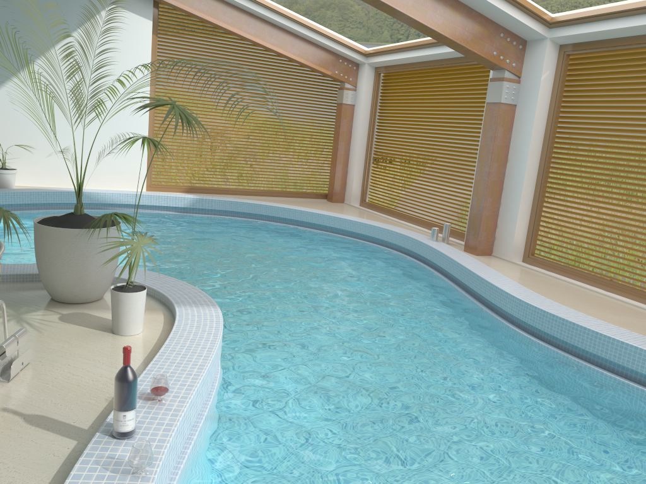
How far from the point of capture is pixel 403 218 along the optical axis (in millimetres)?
10910

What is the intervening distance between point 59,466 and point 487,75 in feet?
28.0

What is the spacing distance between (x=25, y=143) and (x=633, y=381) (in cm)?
1015

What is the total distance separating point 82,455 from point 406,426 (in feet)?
6.58

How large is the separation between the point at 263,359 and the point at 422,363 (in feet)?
4.36

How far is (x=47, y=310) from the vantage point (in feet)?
14.2

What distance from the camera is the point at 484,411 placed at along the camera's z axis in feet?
13.0

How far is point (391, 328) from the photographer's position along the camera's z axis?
17.9 feet

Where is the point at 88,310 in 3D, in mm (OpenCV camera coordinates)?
(-1845, 539, 4404)

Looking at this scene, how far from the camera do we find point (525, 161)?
7.73m

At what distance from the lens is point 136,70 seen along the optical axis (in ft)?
35.0

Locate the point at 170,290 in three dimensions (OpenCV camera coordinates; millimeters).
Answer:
(-1329, 419, 4859)

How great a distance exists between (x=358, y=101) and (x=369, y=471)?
10077mm

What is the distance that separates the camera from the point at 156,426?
2.72 meters

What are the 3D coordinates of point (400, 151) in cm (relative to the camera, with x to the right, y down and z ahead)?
(159, -186, 1148)

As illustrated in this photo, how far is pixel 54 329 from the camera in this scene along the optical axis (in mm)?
3958

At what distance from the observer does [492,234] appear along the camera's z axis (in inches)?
324

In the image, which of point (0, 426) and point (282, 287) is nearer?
point (0, 426)

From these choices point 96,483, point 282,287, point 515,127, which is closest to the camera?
point 96,483

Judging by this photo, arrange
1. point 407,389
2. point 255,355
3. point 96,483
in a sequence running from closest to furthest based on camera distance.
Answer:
point 96,483
point 407,389
point 255,355

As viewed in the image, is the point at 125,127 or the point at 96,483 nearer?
the point at 96,483

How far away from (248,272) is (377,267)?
1961 mm
